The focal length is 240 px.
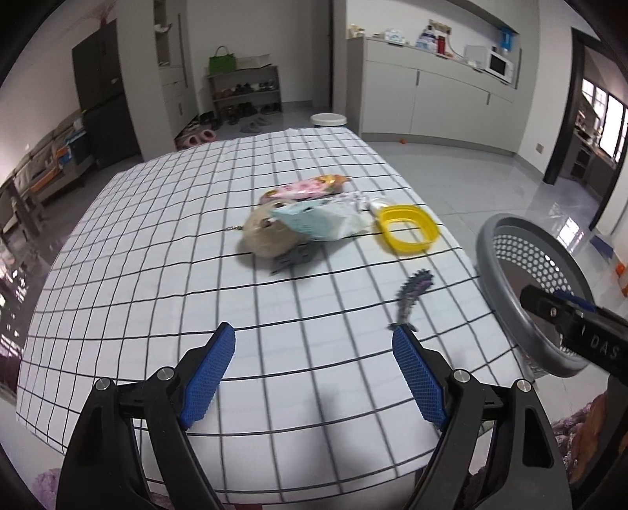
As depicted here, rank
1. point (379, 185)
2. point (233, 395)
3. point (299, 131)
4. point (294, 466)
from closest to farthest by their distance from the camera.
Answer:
point (294, 466) → point (233, 395) → point (379, 185) → point (299, 131)

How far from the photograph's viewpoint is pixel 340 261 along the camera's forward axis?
252 millimetres

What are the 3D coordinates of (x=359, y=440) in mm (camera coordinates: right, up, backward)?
(32, -126, -134)

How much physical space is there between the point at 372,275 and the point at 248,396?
0.532 ft

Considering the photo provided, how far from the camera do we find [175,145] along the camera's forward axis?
1629 millimetres

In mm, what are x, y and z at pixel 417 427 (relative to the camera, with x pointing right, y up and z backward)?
(77, -122, -136)

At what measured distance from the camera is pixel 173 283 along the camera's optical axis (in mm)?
233

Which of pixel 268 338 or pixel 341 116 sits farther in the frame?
pixel 341 116

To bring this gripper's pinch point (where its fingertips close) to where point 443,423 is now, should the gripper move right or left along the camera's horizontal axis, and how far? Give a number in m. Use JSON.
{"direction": "right", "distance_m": 0.041}

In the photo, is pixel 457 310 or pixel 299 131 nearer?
pixel 457 310

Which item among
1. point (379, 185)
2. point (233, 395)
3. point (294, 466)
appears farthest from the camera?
point (379, 185)

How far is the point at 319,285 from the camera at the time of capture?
0.764 ft

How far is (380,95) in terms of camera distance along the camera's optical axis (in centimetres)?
132.5

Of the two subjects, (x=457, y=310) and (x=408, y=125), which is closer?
(x=457, y=310)

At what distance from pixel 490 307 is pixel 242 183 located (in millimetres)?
390

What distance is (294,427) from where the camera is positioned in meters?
0.143

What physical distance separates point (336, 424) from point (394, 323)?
101mm

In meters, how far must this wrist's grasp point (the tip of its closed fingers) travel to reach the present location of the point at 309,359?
0.067

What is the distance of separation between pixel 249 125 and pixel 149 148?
0.926 metres

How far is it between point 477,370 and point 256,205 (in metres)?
0.329

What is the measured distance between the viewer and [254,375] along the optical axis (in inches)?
6.76

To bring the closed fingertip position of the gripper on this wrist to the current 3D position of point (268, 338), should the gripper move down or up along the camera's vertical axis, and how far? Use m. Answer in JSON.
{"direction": "down", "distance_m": 0.030}

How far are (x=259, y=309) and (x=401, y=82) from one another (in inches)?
70.00

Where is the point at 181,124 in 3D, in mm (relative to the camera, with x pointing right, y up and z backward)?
(-1270, 1320, -1756)

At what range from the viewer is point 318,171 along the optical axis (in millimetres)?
388

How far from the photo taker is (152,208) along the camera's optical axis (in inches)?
13.29

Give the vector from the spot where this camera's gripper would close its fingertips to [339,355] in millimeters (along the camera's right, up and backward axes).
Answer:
(21, -40, -54)
